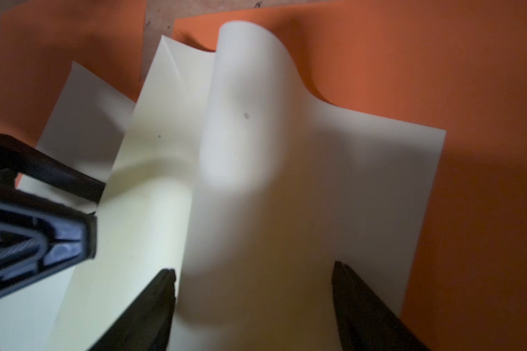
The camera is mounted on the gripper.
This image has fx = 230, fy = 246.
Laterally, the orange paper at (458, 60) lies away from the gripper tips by 85mm right.
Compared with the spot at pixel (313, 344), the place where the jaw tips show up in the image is higher.
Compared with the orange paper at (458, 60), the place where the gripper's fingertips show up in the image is lower.
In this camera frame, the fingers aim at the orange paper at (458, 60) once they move up.
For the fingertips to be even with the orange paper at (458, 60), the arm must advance 38mm.
